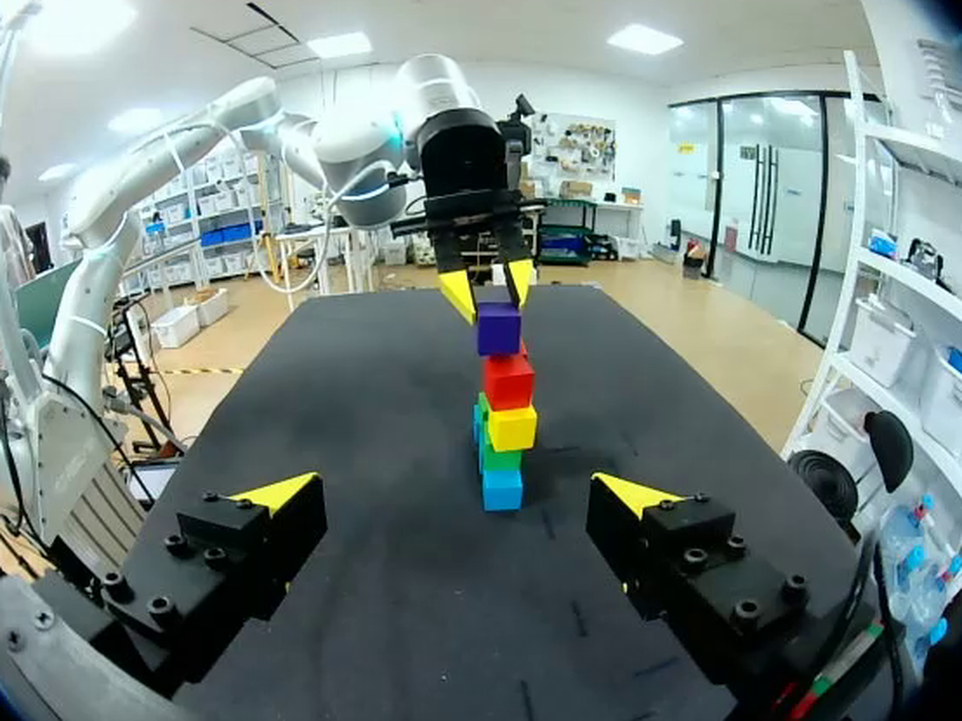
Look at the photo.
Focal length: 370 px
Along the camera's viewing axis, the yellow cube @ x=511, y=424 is 10.3 inches out.
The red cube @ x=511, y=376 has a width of 1.4 inches.
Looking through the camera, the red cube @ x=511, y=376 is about 10.0 inches away.
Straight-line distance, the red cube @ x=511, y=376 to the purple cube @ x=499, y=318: 1.6 inches.
